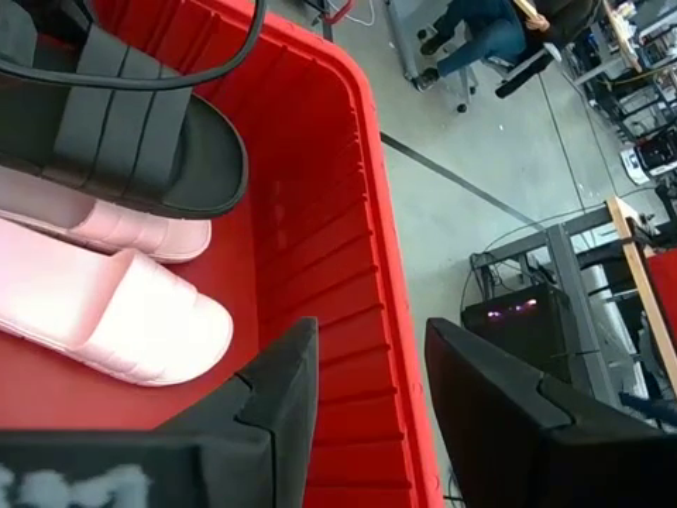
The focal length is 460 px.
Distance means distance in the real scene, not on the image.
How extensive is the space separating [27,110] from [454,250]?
2.473 meters

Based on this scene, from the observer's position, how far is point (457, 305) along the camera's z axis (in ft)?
8.075

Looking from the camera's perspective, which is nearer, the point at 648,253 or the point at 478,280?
the point at 648,253

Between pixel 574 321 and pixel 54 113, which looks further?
pixel 574 321

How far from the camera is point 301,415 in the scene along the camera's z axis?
78 mm

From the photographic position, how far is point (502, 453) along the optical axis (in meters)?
0.069

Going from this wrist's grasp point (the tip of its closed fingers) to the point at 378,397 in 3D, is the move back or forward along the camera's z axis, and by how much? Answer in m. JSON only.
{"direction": "forward", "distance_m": 0.227}

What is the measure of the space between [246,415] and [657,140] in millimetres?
6891

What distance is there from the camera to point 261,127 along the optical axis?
1.640 feet

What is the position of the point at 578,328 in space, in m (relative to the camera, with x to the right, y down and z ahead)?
(1.116, 0.344, 2.143)

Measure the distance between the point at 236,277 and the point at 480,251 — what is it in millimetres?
2527

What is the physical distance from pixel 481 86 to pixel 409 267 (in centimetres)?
225.9

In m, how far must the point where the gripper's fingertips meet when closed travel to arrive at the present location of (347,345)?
0.268

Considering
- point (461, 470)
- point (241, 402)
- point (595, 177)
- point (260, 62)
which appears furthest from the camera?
point (595, 177)

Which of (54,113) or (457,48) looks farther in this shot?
(457,48)

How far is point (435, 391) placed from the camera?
0.097m

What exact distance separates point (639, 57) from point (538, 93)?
5.195 feet

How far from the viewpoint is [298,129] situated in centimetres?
48.8

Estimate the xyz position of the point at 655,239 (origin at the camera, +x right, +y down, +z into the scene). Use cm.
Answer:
(155.5, -7.3, 227.4)

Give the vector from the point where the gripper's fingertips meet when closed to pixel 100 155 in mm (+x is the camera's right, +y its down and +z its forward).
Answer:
(-185, -93, 227)

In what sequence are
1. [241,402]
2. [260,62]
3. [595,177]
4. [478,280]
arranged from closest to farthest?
1. [241,402]
2. [260,62]
3. [478,280]
4. [595,177]

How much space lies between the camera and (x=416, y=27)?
3080mm

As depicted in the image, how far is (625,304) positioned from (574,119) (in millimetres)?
2486

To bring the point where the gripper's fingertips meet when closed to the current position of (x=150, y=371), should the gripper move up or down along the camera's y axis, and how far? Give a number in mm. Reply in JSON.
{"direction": "down", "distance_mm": 83}

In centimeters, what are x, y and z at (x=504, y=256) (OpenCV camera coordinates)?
(94.5, 1.2, 263.9)

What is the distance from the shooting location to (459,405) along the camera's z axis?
0.085m

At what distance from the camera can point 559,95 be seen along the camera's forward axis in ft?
17.152
